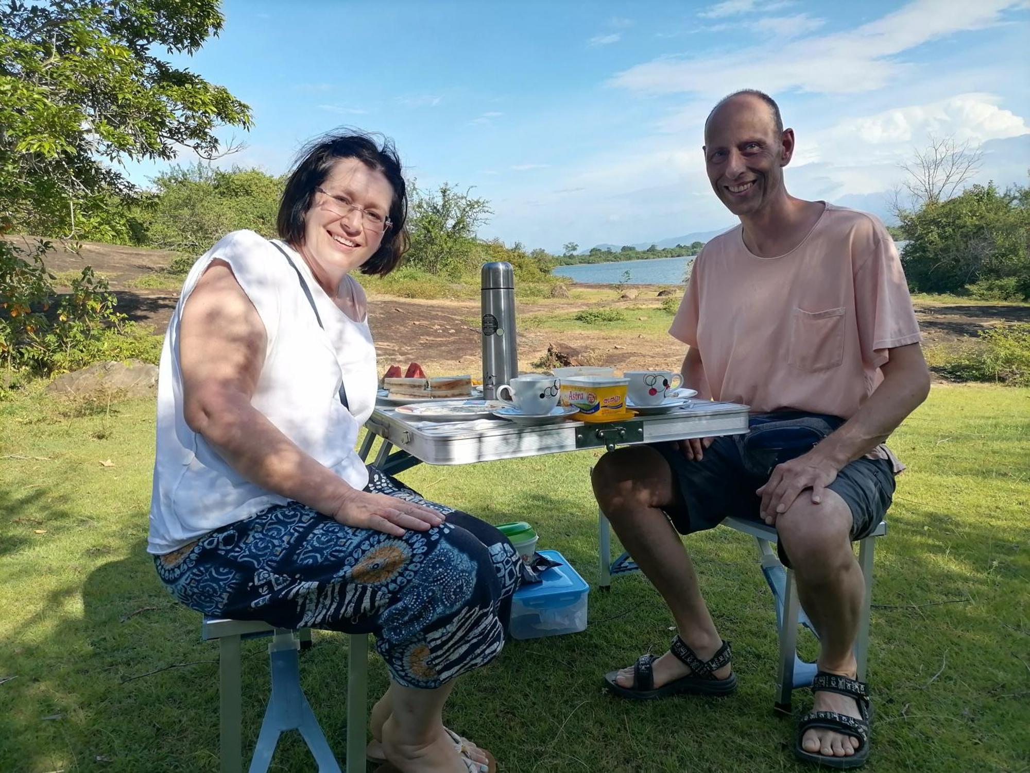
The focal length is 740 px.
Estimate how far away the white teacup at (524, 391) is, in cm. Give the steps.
Edge pixels: (495, 394), (559, 394)
Real size ≈ 14.0 cm
Apparent size = 559 − 495 = 64 px
Depth = focal length × real size / apparent size = 740 × 14.0 / 64 = 161.9 cm
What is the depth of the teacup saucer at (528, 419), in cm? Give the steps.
Edge pixels: (492, 412), (576, 413)
Real size ≈ 18.7 cm
Apparent size = √((576 − 492)² + (413 − 412)²) = 84 px
Depth = focal length × real size / apparent size = 740 × 18.7 / 84 = 164.7 cm
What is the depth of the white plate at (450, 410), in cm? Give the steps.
Edge pixels: (395, 410), (505, 406)
Real size ≈ 27.4 cm
Apparent size = √((505 − 395)² + (410 − 406)²) = 110 px
Depth = focal length × real size / apparent size = 740 × 27.4 / 110 = 184.3 cm
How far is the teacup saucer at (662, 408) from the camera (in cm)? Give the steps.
Edge pixels: (627, 409), (691, 403)
Real size ≈ 14.9 cm
Apparent size = √((691 − 627)² + (409 − 403)²) = 64 px
Depth = focal length × real size / apparent size = 740 × 14.9 / 64 = 172.3 cm
